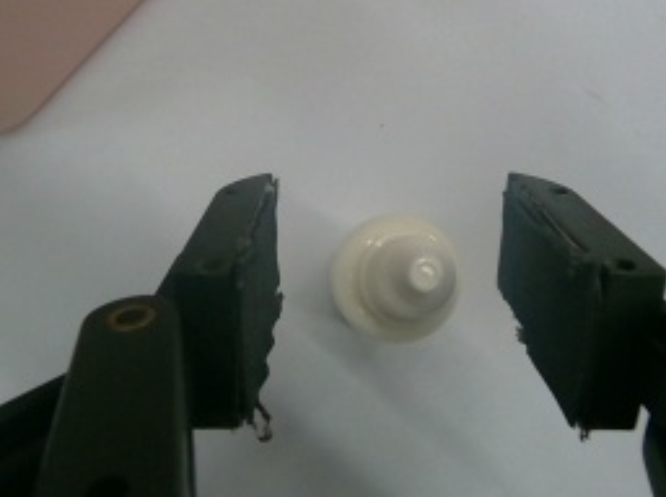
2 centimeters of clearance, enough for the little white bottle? no
